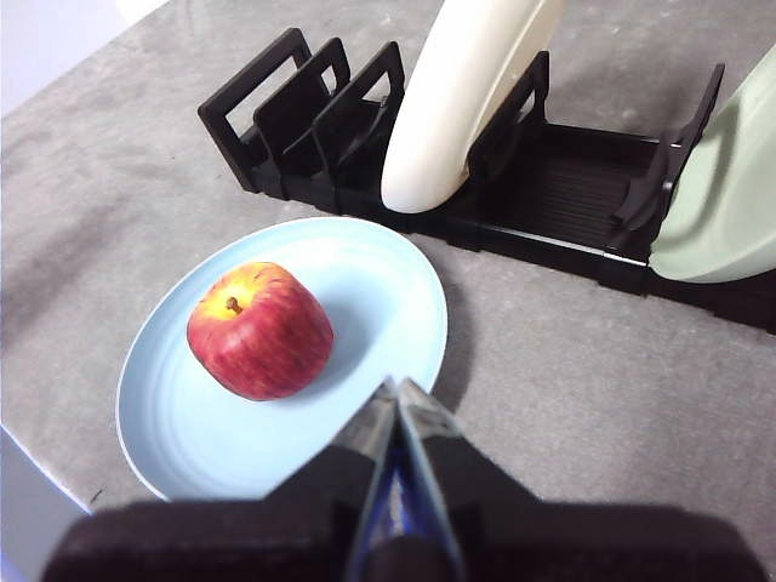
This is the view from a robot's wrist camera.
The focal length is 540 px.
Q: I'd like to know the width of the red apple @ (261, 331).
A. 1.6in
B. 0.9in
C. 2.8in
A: C. 2.8in
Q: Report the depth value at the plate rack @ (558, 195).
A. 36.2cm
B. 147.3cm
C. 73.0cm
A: A. 36.2cm
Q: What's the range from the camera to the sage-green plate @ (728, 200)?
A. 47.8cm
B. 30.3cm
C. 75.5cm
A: B. 30.3cm
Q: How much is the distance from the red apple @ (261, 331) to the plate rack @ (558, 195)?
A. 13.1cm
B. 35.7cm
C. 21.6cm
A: C. 21.6cm
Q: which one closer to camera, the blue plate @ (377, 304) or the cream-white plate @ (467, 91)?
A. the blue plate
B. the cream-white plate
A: B. the cream-white plate
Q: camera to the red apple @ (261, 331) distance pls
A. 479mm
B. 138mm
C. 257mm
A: C. 257mm
